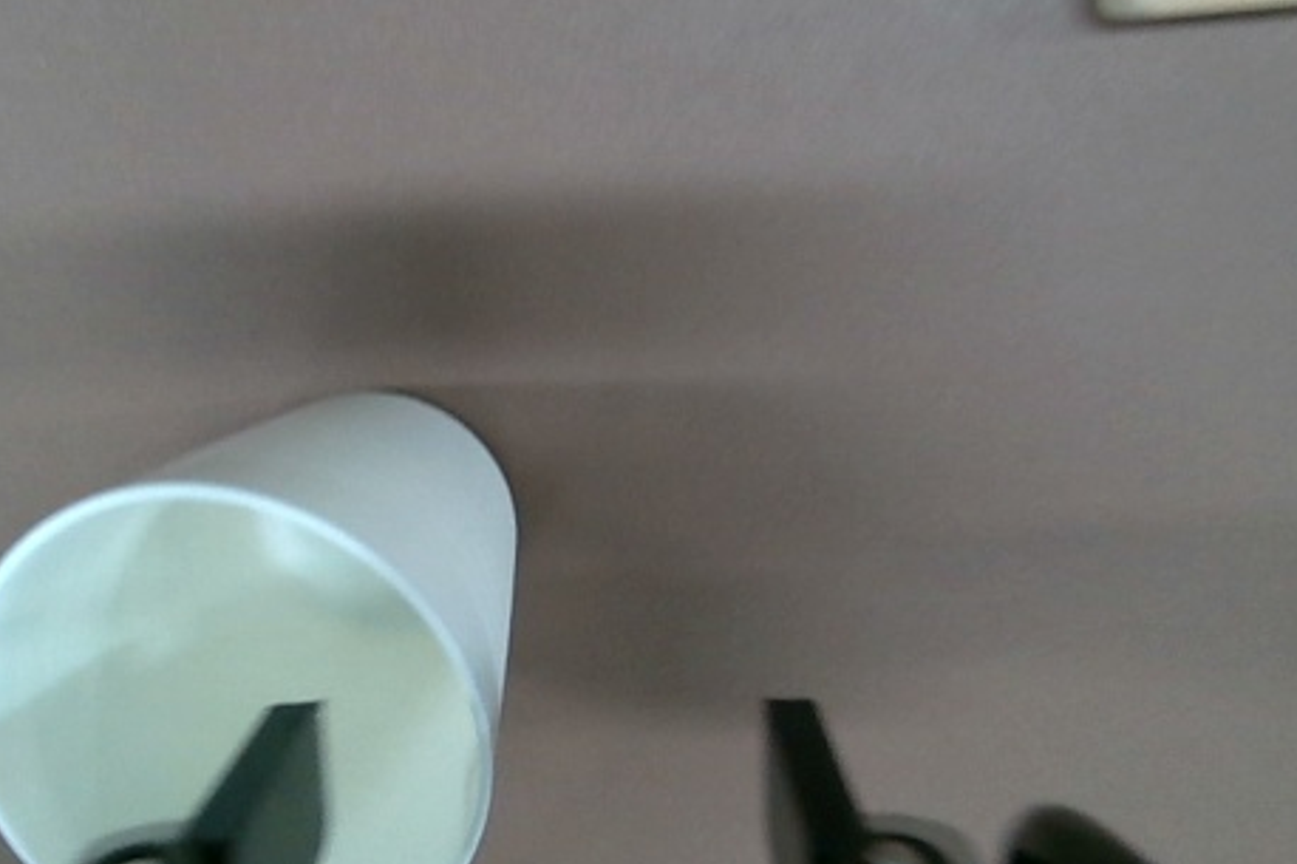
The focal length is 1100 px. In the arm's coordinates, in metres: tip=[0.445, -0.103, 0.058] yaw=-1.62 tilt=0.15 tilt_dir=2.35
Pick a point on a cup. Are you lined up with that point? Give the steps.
Cup: at (358, 616)
Spot straight below the gripper: (580, 569)
Gap right in the image ≈ -0.045 m
Gap up in the image ≈ -0.008 m
Image right, in the arm's axes = (cos(yaw), sin(yaw)) = (cos(-1.62), sin(-1.62)) = (-0.049, -0.999)
Image up, in the arm's axes = (-sin(yaw), cos(yaw)) = (0.999, -0.049)
Move = gap right × image right + gap up × image up = -0.045 × (-0.049, -0.999) + (-0.008) × (0.999, -0.049) = (-0.006, 0.045) m
Goal = tip + move = (0.445, -0.103) + (-0.006, 0.045) = (0.439, -0.058) m
Distance to move = √((-0.006)² + 0.045²) = 0.045 m
Lined up (within 0.02 m)? 0.045 ≥ 0.02, so no
